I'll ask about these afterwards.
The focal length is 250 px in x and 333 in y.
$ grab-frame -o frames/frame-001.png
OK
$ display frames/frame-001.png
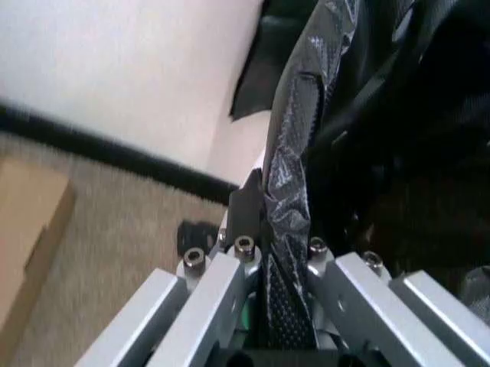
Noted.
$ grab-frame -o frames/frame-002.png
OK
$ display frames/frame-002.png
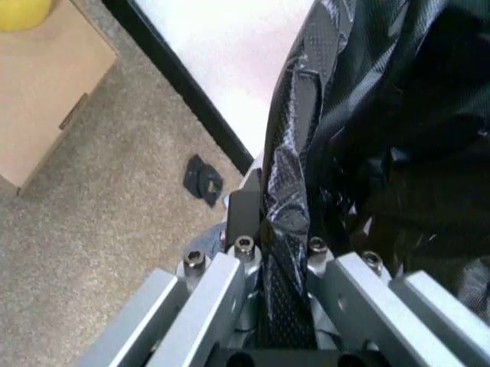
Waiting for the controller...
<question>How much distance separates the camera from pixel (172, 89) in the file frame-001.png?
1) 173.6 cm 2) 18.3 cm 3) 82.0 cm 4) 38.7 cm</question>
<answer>4)</answer>
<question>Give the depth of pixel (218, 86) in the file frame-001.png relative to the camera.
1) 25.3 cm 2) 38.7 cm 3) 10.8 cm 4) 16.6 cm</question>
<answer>2)</answer>
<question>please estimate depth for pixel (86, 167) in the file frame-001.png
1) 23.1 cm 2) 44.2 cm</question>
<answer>2)</answer>
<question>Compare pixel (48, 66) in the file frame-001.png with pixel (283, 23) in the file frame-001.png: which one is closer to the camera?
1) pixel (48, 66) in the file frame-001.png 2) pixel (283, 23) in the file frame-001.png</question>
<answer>2)</answer>
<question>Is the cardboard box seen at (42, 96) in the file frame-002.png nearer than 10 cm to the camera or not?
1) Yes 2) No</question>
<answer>2)</answer>
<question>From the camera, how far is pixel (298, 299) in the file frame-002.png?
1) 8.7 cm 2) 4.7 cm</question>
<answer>1)</answer>
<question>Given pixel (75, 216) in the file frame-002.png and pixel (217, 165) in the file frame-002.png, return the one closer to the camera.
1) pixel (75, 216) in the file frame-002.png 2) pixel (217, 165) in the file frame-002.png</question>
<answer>1)</answer>
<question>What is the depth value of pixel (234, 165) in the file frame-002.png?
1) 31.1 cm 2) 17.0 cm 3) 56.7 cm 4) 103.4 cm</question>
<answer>3)</answer>
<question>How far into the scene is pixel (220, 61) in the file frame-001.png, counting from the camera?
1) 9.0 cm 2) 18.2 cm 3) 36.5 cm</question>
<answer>3)</answer>
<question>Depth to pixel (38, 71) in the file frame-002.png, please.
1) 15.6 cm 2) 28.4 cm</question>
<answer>2)</answer>
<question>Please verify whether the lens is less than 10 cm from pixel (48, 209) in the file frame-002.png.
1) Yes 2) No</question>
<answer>2)</answer>
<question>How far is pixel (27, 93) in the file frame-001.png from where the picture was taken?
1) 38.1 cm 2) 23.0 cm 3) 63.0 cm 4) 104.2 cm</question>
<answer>1)</answer>
